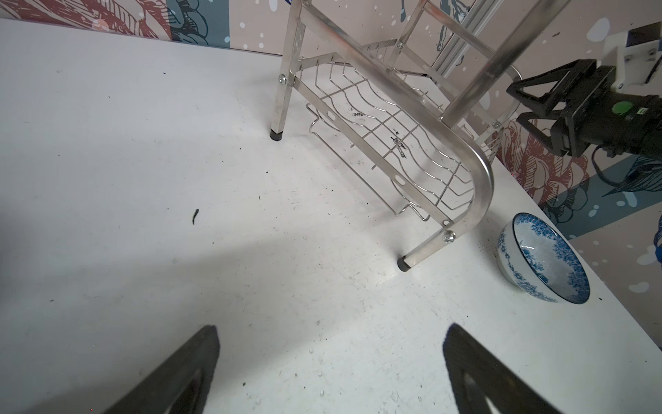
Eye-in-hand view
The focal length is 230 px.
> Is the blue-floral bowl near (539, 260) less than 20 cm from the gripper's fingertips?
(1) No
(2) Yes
(1) No
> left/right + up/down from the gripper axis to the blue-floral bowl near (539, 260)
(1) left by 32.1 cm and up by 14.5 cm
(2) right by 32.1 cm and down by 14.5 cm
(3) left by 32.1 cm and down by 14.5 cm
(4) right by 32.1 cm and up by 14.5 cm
(2) right by 32.1 cm and down by 14.5 cm
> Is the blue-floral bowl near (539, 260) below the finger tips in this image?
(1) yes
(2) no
(2) no
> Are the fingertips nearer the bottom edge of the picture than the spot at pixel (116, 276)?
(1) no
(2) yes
(2) yes
